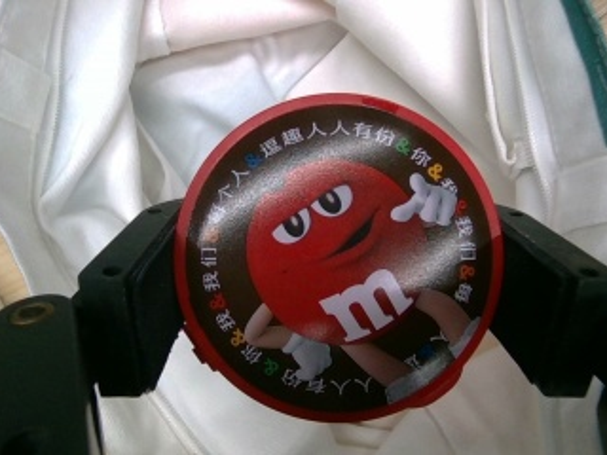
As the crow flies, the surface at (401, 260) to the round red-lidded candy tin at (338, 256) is 1.3 cm.
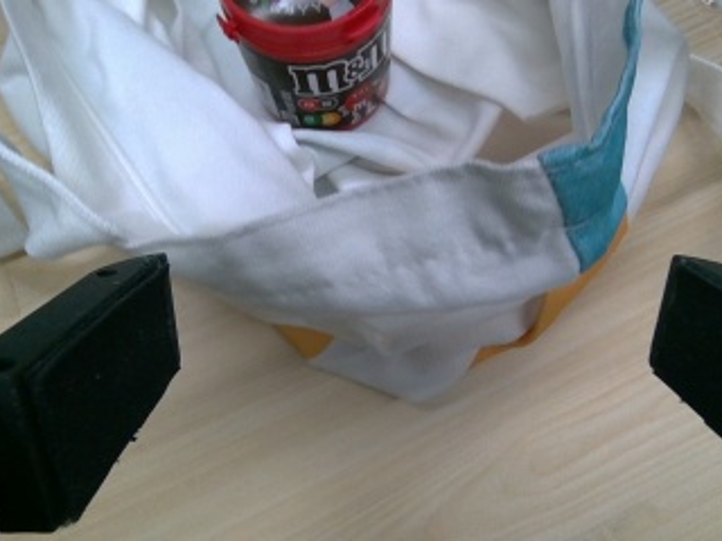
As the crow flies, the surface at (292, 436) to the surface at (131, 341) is 13.8 cm.
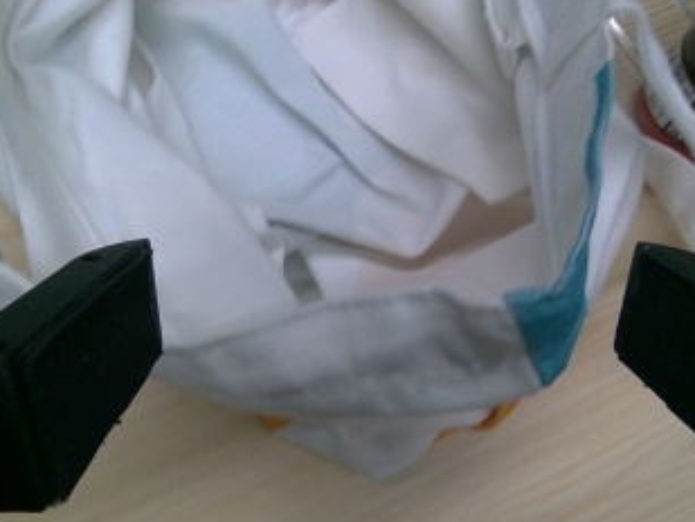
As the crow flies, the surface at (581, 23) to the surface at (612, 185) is 5.7 cm.
